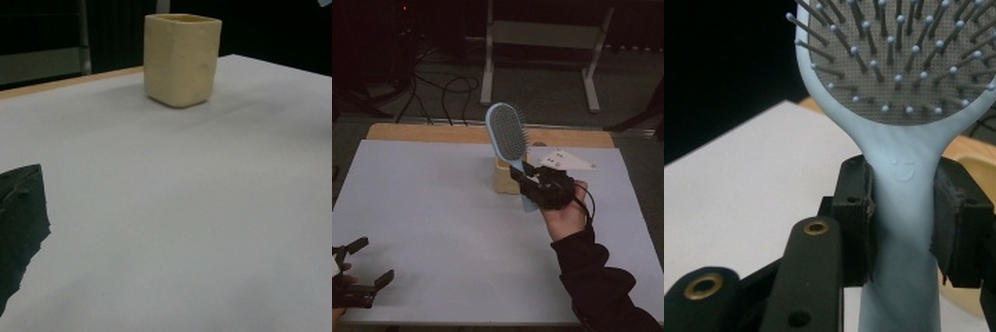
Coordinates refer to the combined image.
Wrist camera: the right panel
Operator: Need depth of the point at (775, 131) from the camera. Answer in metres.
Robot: 0.535 m, roughly.
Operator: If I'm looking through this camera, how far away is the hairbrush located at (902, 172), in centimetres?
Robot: About 8.2 cm from the camera.
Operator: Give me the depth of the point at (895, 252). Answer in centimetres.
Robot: Approximately 8.6 cm.
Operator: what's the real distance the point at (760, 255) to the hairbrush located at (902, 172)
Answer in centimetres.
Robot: It comes to 29.3 cm.
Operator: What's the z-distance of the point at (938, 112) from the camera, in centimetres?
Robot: Roughly 8.0 cm.
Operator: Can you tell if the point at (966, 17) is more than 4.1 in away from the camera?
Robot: Nope.
